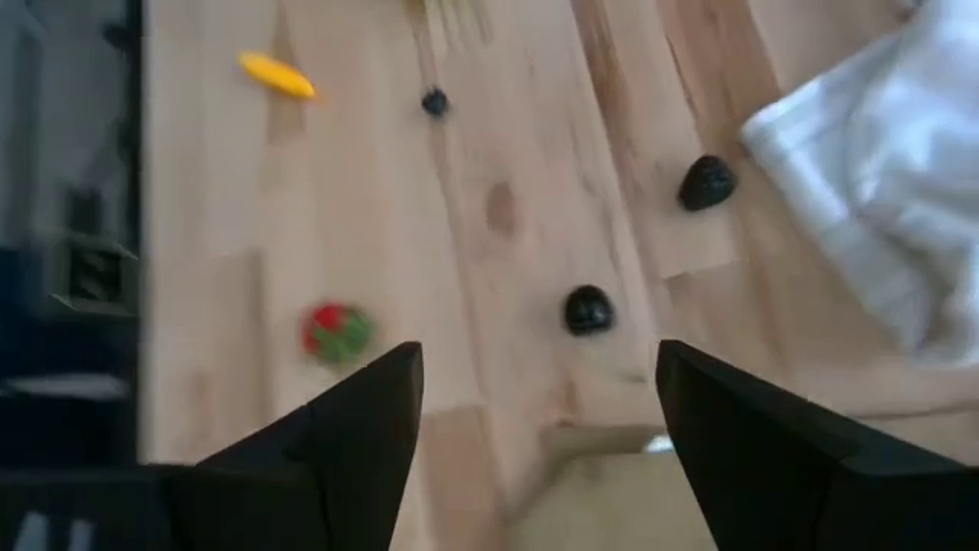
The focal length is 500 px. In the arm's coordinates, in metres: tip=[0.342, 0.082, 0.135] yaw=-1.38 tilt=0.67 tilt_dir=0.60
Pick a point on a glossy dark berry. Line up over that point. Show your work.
Glossy dark berry: pixel (709, 185)
Spot straight below the gripper: (607, 382)
Offset right in the picture ≈ 0.052 m
Offset up in the picture ≈ 0.088 m
Picture right, in the arm's axes = (cos(yaw), sin(yaw)) = (cos(-1.38), sin(-1.38)) = (0.190, -0.982)
Picture up, in the arm's axes = (-sin(yaw), cos(yaw)) = (0.982, 0.190)
Move = offset right · picture right + offset up · picture up = 0.052 · (0.190, -0.982) + 0.088 · (0.982, 0.190) = (0.096, -0.034) m
Target = tip + move = (0.342, 0.082) + (0.096, -0.034) = (0.438, 0.048) m
Distance to move = √(0.096² + (-0.034)²) = 0.102 m
Lined up already (within 0.02 m)? 0.102 ≥ 0.02, so no
